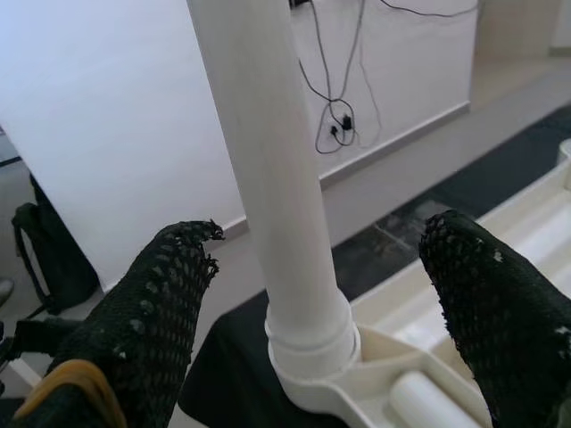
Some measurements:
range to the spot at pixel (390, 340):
22.5 cm.
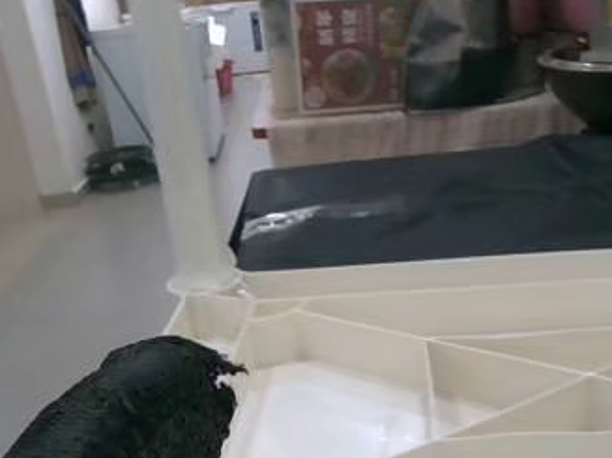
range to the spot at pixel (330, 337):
46.9 cm.
